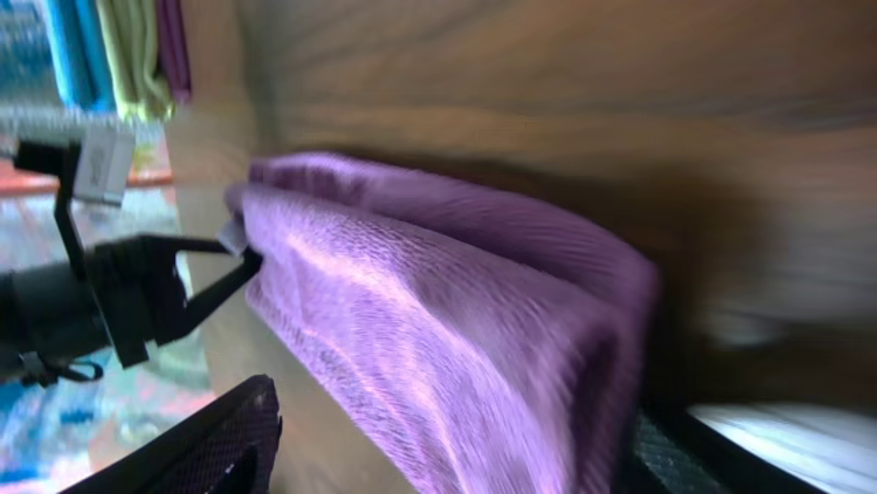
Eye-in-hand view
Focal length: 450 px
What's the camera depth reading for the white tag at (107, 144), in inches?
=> 9.7
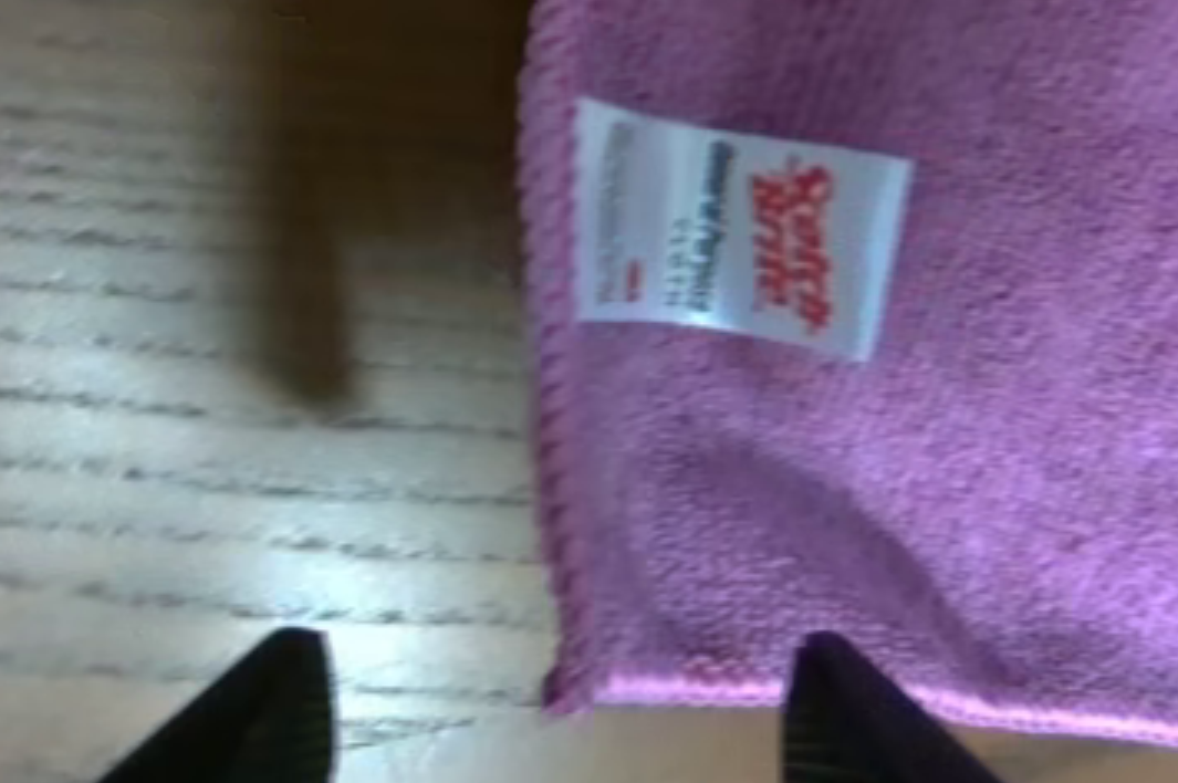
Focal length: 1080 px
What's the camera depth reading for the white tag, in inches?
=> 4.3
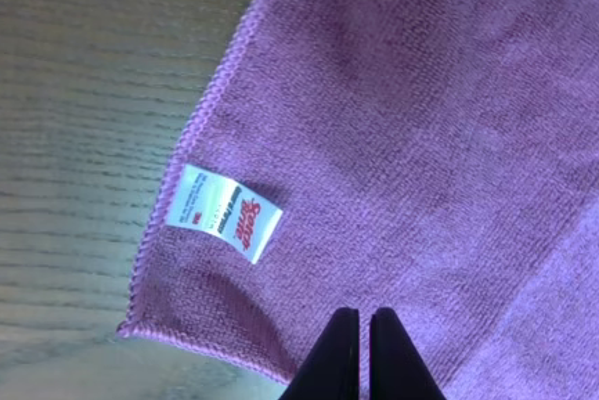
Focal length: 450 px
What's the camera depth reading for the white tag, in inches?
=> 6.2
